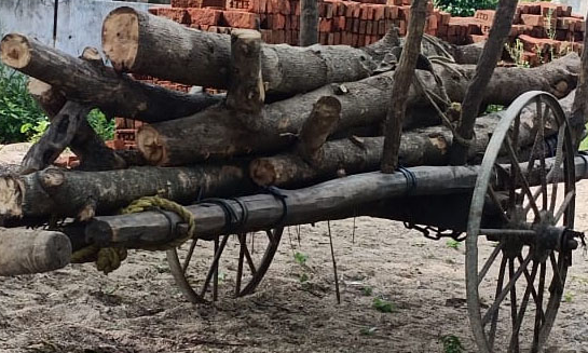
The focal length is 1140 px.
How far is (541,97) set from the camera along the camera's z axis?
5.69m

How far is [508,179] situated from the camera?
565 centimetres

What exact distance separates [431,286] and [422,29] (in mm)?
2744

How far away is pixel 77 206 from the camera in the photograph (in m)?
3.83

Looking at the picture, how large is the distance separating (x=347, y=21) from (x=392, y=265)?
118 inches

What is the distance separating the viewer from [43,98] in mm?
4204

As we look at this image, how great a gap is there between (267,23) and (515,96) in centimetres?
361

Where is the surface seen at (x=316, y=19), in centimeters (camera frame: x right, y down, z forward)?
(12, -84, 609)

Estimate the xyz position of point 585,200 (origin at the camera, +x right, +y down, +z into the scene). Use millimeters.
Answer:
(2820, 230, 11008)

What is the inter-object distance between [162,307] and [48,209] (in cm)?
281

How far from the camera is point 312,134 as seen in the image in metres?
4.69

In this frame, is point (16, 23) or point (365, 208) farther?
point (16, 23)

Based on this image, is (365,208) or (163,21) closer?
(163,21)

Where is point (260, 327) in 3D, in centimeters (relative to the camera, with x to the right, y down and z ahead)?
(-18, 82, 617)

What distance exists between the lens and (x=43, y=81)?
13.2 feet

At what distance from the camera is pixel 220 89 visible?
468cm

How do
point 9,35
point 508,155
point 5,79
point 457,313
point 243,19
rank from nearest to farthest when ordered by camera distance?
point 9,35
point 508,155
point 457,313
point 243,19
point 5,79

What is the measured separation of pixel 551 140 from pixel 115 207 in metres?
3.21

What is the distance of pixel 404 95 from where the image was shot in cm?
517

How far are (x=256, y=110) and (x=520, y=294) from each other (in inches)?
147

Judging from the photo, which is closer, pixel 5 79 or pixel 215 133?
pixel 215 133

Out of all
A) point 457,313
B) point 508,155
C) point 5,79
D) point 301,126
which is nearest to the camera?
point 301,126

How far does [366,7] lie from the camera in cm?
1041
